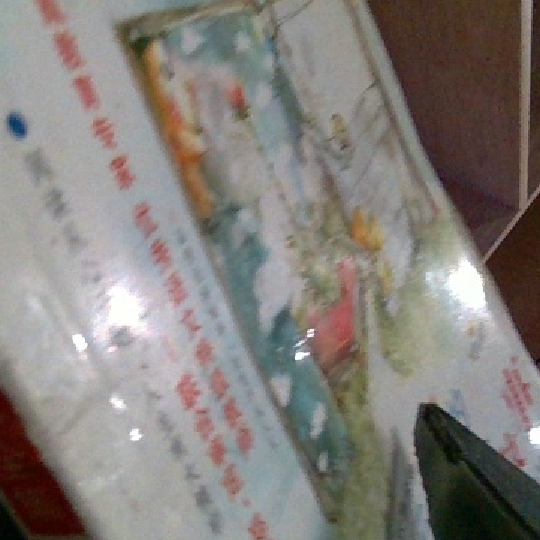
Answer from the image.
The thick book near (213, 192): nearer than 0.02 m to the end effector's fingertips? Return a boolean.

false

